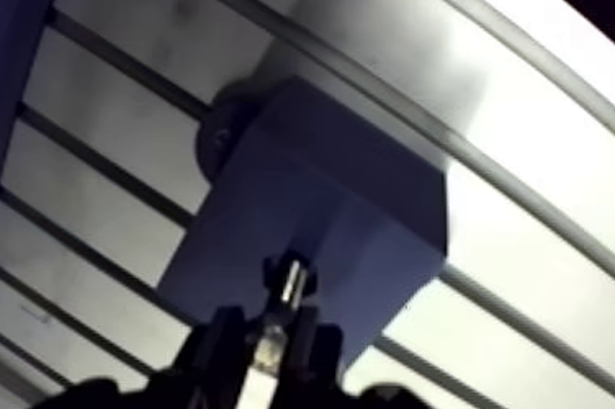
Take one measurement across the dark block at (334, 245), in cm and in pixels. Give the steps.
Physical size ≈ 7.3 cm
Edge pixels: (216, 182), (416, 290)
Size in pixels = √((416 - 216)² + (290 - 182)²) = 227 px
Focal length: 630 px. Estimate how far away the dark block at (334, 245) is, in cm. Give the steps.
Distance from the camera = focal length × physical size / size in pixels = 630 × 7.3 / 227 = 20.3 cm
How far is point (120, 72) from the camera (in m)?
0.245
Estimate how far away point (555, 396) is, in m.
0.312
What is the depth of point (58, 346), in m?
0.328
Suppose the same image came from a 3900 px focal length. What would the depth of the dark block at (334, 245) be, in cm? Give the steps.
Distance from the camera = focal length × physical size / size in pixels = 3900 × 7.3 / 227 = 125.4 cm
